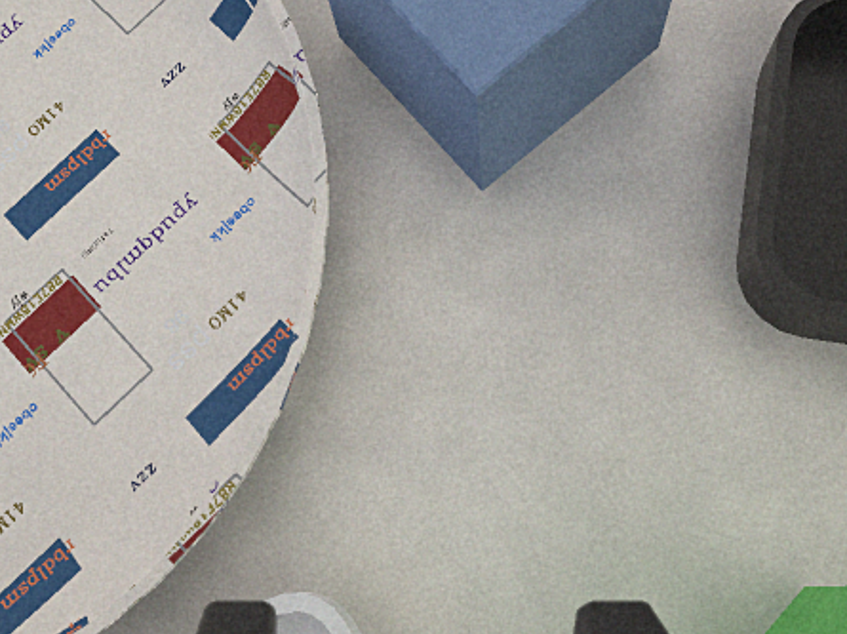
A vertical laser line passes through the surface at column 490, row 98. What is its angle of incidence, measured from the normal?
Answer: around 89°
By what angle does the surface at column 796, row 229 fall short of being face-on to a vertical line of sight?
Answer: around 0°
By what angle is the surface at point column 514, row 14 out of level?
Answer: around 0°
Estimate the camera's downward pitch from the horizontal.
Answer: around 76°
